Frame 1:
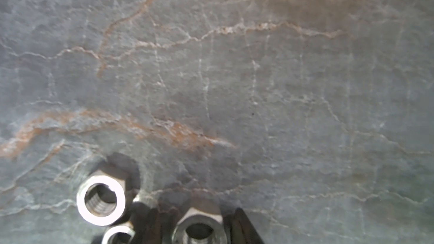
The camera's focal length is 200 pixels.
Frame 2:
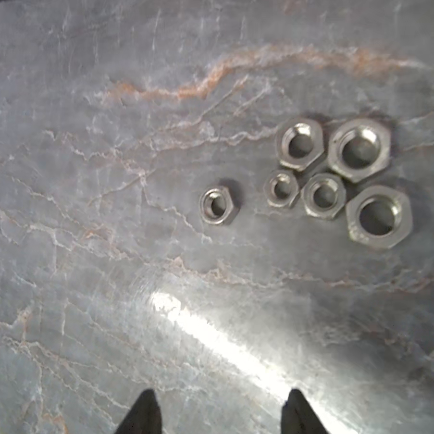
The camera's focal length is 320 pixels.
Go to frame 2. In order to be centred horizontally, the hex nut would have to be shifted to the left.
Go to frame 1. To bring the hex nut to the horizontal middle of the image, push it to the right.
